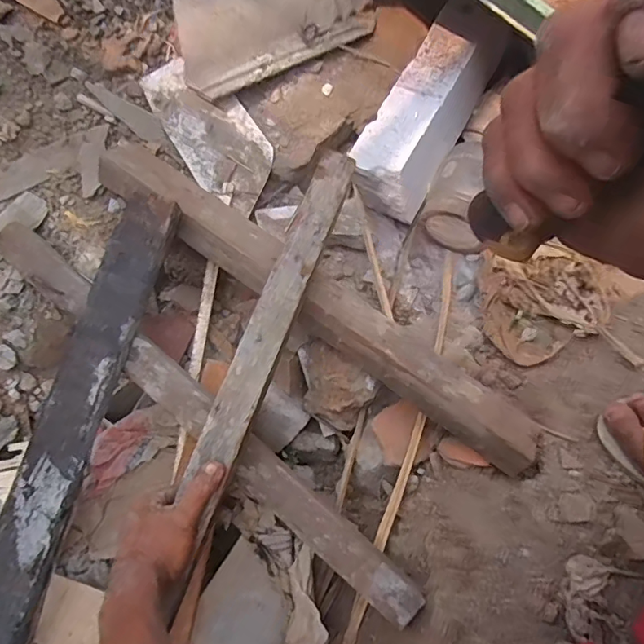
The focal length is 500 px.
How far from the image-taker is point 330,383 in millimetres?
591

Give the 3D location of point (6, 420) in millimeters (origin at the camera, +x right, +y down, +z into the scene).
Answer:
(-365, 114, 577)

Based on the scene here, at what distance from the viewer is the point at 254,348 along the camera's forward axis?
0.483 meters

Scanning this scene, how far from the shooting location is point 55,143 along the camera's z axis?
0.618 metres

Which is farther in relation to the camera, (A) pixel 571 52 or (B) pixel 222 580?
(B) pixel 222 580

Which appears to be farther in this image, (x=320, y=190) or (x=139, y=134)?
(x=139, y=134)

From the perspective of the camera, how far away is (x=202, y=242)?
580 millimetres

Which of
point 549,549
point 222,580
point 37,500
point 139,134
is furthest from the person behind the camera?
point 139,134

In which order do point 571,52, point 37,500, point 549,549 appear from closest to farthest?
point 571,52 < point 37,500 < point 549,549

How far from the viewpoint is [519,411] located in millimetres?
571

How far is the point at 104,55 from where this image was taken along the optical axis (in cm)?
63.1

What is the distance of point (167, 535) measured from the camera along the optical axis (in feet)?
1.357

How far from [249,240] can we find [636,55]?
492mm

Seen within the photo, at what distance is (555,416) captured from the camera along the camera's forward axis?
0.560 metres

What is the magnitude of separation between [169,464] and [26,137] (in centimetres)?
43.6

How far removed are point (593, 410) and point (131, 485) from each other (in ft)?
1.743

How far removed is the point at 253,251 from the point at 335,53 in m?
0.318

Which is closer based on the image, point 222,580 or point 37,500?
point 37,500

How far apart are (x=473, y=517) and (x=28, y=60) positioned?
76.2 centimetres

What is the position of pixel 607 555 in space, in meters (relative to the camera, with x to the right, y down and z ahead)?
(0.283, 0.231, 0.493)

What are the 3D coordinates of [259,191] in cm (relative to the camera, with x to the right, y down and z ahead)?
(-8.3, -17.3, 66.3)

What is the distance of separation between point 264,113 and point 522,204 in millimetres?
574

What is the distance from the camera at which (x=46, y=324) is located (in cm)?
61.0
